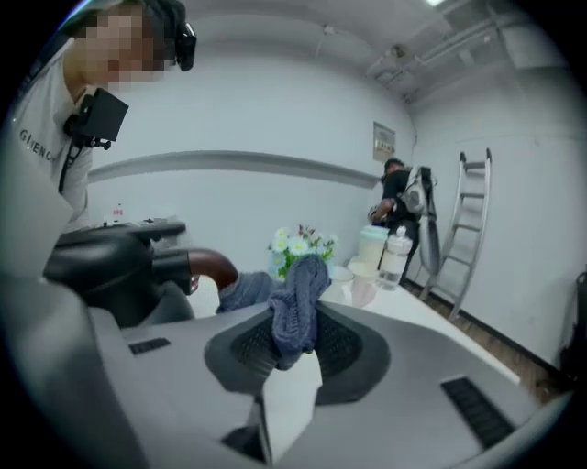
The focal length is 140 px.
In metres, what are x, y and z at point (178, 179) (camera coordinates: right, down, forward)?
(-1.197, -0.542, 1.112)

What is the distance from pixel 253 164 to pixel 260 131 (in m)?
0.34

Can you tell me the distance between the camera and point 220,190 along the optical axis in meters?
1.27

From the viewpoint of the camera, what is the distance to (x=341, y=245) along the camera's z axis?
1.81 m

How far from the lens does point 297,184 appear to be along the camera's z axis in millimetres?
1467

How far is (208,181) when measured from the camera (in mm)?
1210

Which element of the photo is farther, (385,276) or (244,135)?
(244,135)

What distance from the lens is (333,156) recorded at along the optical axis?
4.572ft

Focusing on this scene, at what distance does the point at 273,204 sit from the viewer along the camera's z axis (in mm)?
1450

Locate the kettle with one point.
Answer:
(110, 267)

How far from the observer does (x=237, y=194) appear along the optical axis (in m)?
1.32

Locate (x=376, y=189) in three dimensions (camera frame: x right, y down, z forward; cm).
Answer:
(114.9, -61.2, 176.1)

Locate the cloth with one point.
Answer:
(296, 308)

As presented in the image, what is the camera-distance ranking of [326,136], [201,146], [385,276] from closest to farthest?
[385,276] → [201,146] → [326,136]

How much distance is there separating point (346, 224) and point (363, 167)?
2.520ft

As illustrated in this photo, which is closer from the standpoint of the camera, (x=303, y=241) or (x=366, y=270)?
(x=303, y=241)

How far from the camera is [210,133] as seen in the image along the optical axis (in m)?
1.03

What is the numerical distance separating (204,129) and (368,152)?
1858mm

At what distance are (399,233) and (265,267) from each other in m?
1.45
